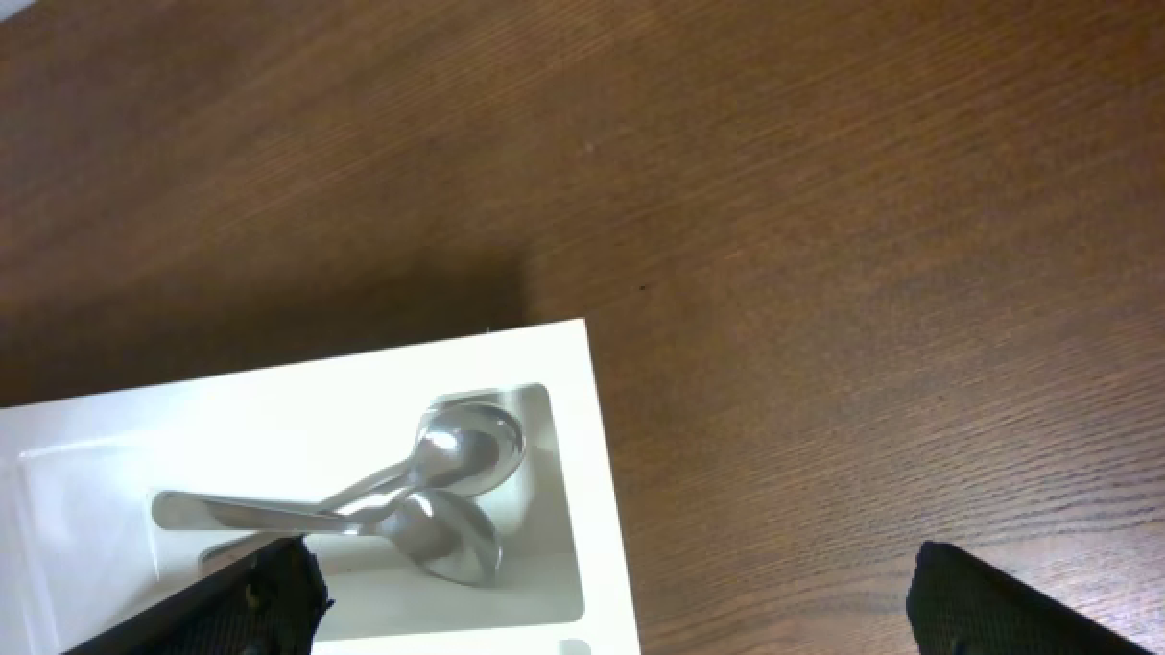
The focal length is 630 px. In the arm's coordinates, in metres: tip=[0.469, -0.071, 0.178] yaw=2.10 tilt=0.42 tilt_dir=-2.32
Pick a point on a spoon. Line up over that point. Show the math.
Spoon: at (432, 521)
Where the gripper would land: (664, 412)
Offset right in the image ≈ -0.102 m
Offset up in the image ≈ -0.049 m
Image right, in the arm's axes = (cos(yaw), sin(yaw)) = (cos(2.10), sin(2.10)) = (-0.505, 0.863)
Image up, in the arm's axes = (-sin(yaw), cos(yaw)) = (-0.863, -0.505)
Move = offset right * image right + offset up * image up = -0.102 * (-0.505, 0.863) + (-0.049) * (-0.863, -0.505) = (0.094, -0.063) m
Goal = tip + move = (0.469, -0.071) + (0.094, -0.063) = (0.563, -0.134) m
Distance to move = sqrt(0.094^2 + (-0.063)^2) = 0.113 m
Lined up already (within 0.02 m)? 0.113 >= 0.02, so no
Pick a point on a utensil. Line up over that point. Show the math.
Utensil: at (467, 454)
Where the gripper would land: (664, 412)
Offset right in the image ≈ -0.085 m
Offset up in the image ≈ -0.018 m
Image right, in the arm's axes = (cos(yaw), sin(yaw)) = (cos(2.10), sin(2.10)) = (-0.505, 0.863)
Image up, in the arm's axes = (-sin(yaw), cos(yaw)) = (-0.863, -0.505)
Move = offset right * image right + offset up * image up = -0.085 * (-0.505, 0.863) + (-0.018) * (-0.863, -0.505) = (0.058, -0.064) m
Goal = tip + move = (0.469, -0.071) + (0.058, -0.064) = (0.527, -0.135) m
Distance to move = sqrt(0.058^2 + (-0.064)^2) = 0.086 m
Lined up already (within 0.02 m)? 0.086 >= 0.02, so no
